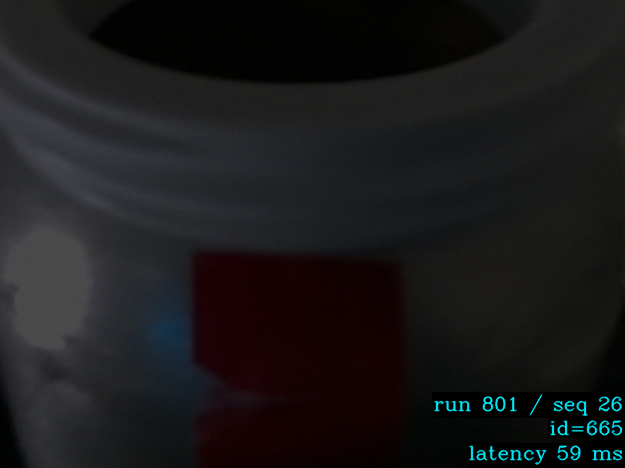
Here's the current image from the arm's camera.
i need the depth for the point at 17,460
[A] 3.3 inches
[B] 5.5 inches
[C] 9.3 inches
A
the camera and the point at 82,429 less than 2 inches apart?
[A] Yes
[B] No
B
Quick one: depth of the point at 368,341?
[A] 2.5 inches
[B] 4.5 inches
A
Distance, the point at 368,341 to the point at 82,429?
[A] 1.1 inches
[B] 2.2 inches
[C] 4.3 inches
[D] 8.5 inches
A
